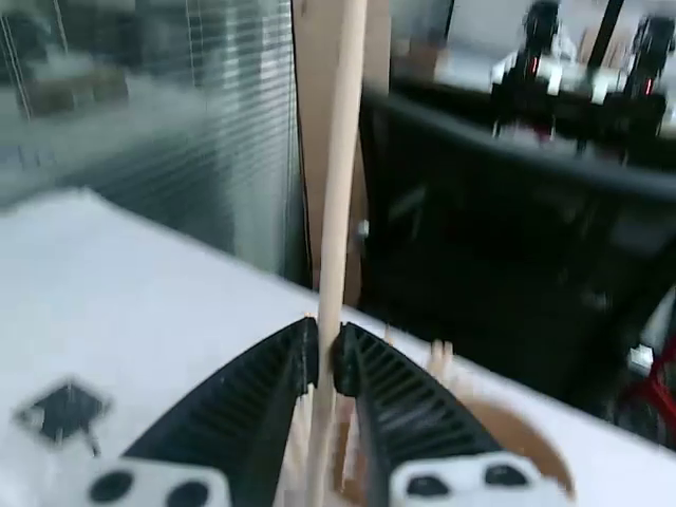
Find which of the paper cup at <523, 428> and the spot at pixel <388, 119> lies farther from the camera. The spot at pixel <388, 119>.
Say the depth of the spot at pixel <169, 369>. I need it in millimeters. 441 millimeters.
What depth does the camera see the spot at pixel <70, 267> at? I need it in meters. 0.541 meters.
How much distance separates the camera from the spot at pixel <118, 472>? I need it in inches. 2.9 inches.
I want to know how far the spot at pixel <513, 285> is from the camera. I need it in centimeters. 68.9 centimeters.
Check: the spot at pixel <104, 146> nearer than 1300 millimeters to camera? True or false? True.
